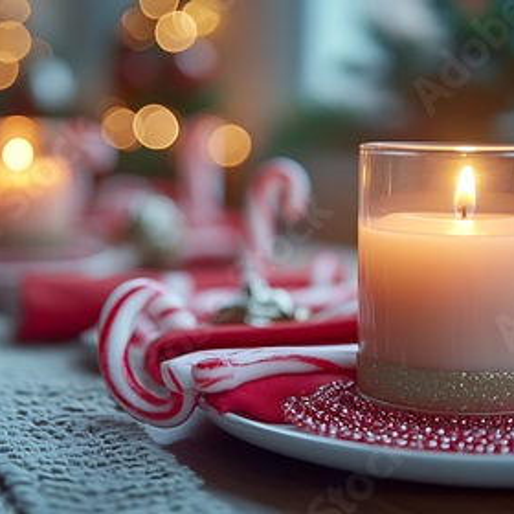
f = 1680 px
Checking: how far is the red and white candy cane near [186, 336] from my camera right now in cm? Approx. 67.3 cm
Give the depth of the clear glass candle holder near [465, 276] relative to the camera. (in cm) Approx. 62.1 cm
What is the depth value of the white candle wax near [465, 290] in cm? Approx. 62.1 cm
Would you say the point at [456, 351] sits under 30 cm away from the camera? Nope
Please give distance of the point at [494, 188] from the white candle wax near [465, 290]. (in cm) Approx. 4.1 cm
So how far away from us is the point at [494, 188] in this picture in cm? Approx. 63.1 cm
